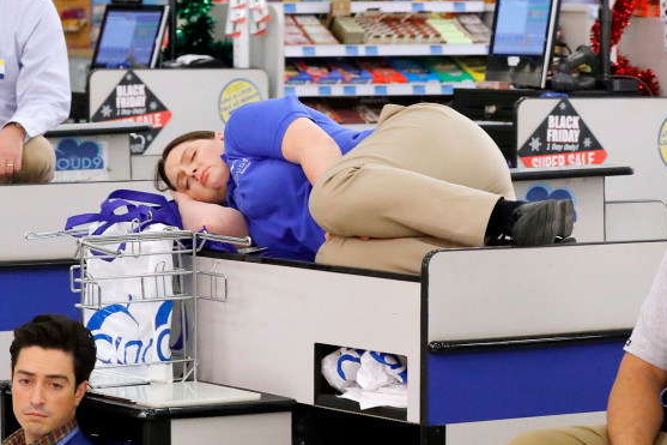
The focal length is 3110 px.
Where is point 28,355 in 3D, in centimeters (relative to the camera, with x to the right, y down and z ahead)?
(-60, 26, 615)

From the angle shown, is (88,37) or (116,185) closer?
(116,185)

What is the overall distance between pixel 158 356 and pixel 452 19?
1086 centimetres

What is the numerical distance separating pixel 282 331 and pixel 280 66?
9086 mm

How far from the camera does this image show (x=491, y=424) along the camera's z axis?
596 cm

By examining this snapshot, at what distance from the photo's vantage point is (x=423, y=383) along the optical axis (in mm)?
5831

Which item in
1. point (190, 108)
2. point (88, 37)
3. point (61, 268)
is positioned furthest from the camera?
point (88, 37)

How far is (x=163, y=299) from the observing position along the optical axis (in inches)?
261

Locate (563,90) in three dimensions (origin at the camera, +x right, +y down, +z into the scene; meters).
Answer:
(0.93, -0.53, 12.52)

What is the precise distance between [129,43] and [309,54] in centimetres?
93

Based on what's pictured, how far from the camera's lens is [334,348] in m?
6.39

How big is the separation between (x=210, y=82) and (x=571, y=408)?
8903 millimetres

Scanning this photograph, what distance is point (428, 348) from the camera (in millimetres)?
5817

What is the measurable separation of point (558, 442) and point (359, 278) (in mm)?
835

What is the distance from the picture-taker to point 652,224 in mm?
12323

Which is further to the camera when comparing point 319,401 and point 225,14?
point 225,14

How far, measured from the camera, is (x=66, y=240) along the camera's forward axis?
8567 mm

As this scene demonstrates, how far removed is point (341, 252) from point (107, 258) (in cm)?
53

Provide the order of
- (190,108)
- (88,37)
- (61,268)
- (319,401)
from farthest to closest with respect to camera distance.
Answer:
(88,37), (190,108), (61,268), (319,401)

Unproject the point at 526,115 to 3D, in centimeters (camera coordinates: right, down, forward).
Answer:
(72, -40, 1155)

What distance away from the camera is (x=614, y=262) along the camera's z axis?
245 inches

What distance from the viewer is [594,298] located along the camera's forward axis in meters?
6.20

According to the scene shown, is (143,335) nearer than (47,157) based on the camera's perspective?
Yes
